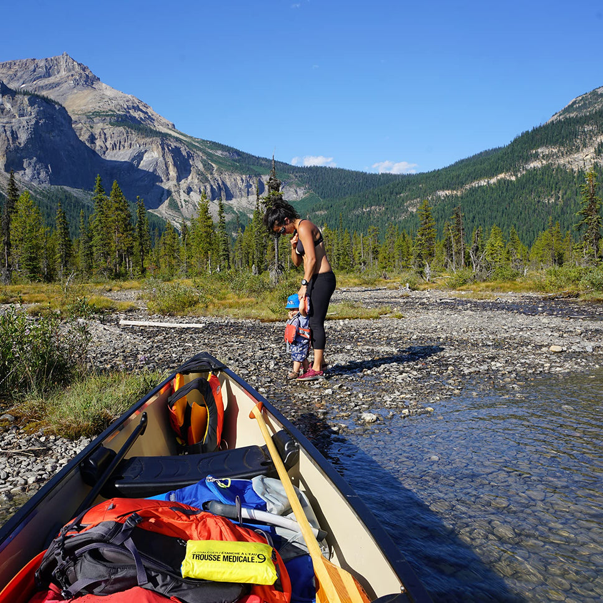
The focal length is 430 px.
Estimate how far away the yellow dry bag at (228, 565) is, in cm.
167.5
